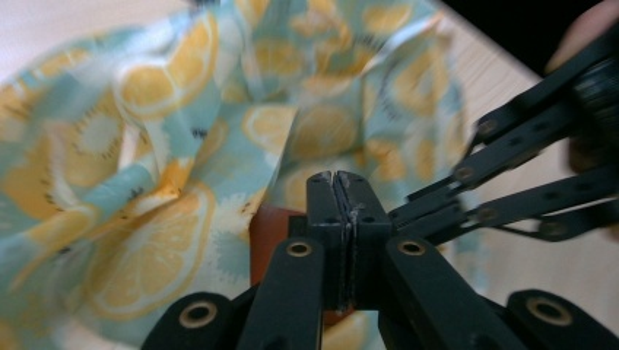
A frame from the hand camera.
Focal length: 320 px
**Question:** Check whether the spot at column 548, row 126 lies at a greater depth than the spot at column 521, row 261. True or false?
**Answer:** false

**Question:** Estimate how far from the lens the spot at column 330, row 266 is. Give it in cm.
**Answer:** 8.0 cm

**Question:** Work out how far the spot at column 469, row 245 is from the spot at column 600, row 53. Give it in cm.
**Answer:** 16.3 cm

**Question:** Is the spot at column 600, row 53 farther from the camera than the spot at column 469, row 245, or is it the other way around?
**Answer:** the spot at column 469, row 245

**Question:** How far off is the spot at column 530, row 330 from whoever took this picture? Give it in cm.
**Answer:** 5.2 cm

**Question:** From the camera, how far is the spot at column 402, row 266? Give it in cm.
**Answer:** 6.5 cm

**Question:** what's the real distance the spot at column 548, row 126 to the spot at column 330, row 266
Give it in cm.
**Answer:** 11.7 cm

